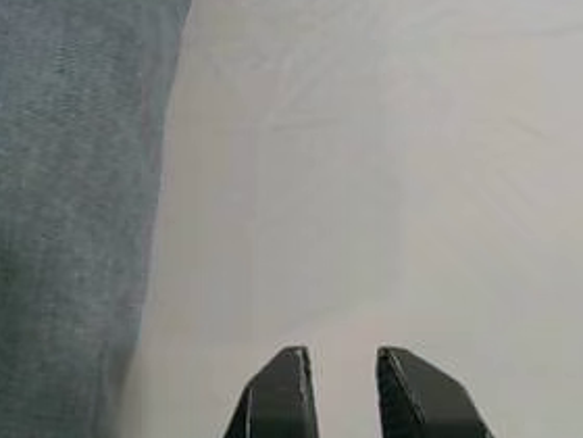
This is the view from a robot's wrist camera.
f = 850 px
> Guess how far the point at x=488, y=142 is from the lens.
11.1 inches
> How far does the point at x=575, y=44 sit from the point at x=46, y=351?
8.4 inches
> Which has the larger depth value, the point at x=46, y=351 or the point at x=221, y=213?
the point at x=221, y=213
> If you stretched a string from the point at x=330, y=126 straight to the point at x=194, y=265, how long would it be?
2.6 inches
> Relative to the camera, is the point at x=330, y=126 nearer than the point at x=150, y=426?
no
